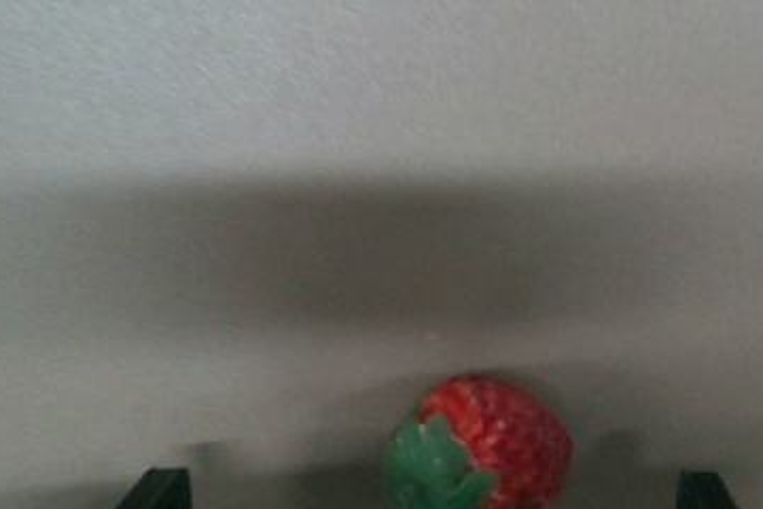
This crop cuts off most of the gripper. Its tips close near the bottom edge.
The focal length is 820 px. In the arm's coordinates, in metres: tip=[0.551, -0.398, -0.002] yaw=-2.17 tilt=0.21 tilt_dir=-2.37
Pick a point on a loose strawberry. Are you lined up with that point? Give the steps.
Loose strawberry: pixel (482, 463)
Spot straight below the gripper: (436, 489)
Offset right in the image: about 0.007 m
Offset up in the image: about 0.013 m
Image right, in the arm's axes = (cos(yaw), sin(yaw)) = (cos(-2.17), sin(-2.17)) = (-0.564, -0.826)
Image up, in the arm's axes = (-sin(yaw), cos(yaw)) = (0.826, -0.564)
Move = offset right * image right + offset up * image up = 0.007 * (-0.564, -0.826) + 0.013 * (0.826, -0.564) = (0.007, -0.013) m
New position = tip + move = (0.551, -0.398) + (0.007, -0.013) = (0.558, -0.411) m
Distance to move = sqrt(0.007^2 + (-0.013)^2) = 0.015 m
Lined up (within 0.02 m)? 0.015 < 0.02, so yes
